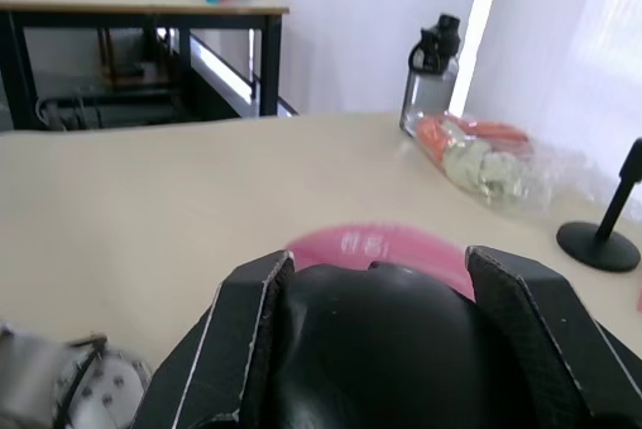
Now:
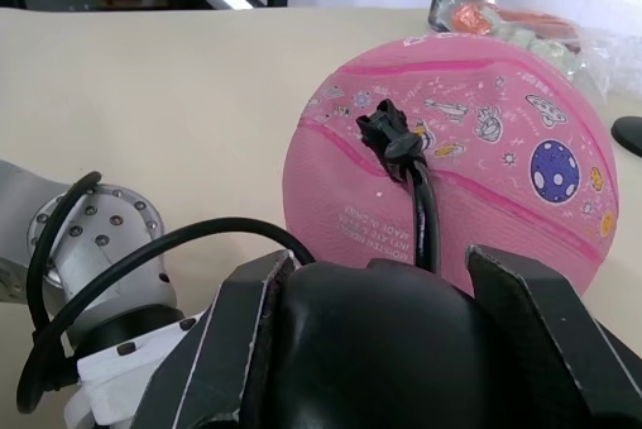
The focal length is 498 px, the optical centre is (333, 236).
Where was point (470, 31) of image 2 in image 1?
[433, 144]
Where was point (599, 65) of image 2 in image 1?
[544, 178]
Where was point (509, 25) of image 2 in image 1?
[467, 139]
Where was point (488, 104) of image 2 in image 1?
hidden
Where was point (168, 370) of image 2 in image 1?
on the gripper
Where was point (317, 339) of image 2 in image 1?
on the gripper
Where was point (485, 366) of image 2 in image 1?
on the gripper
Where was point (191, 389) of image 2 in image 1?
on the gripper
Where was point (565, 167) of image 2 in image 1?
hidden
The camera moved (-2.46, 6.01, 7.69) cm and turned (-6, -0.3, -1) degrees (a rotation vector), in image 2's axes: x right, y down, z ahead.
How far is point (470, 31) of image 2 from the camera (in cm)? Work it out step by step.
Match in image 1: (433, 144)
Lens distortion: small
Without the rotation = (433, 144) rotated by (6, 0.3, 1) degrees = (440, 91)
Disparity in y = 91 − 31 = 60 px
Pixels from centre = 91 − 236 = -145 px
Depth = (focal length × move down − pixels from centre × move ahead) ÷ disparity = (498 × 6.01 − (-145) × 7.69) ÷ 60 = (2992.98 − (-1115.05)) ÷ 60 = 4108.03 ÷ 60 = 68.5 cm
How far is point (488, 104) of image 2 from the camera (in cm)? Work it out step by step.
Match in image 1: hidden, so can't triangulate
Depth by eye ≈ 21.7 cm
